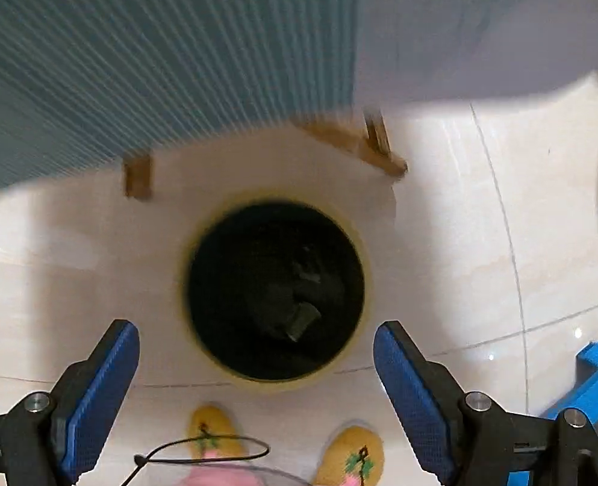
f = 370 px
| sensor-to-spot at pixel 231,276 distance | 21.0 inches. |
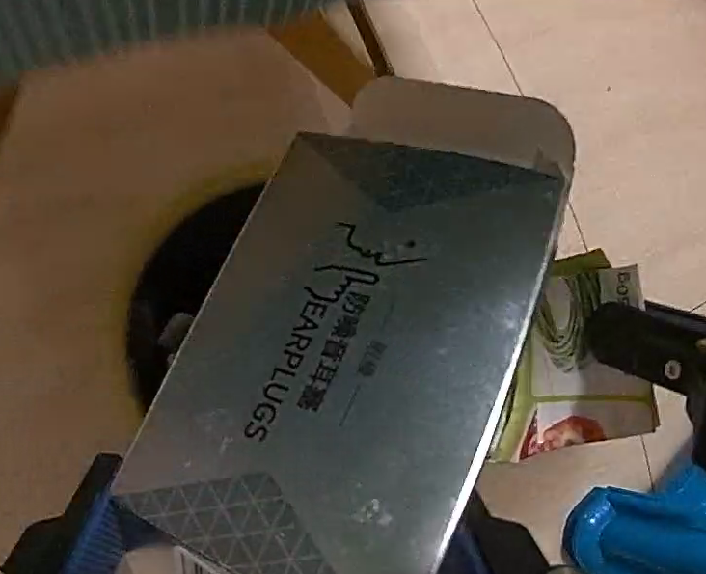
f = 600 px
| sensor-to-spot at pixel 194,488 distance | 4.4 inches. |
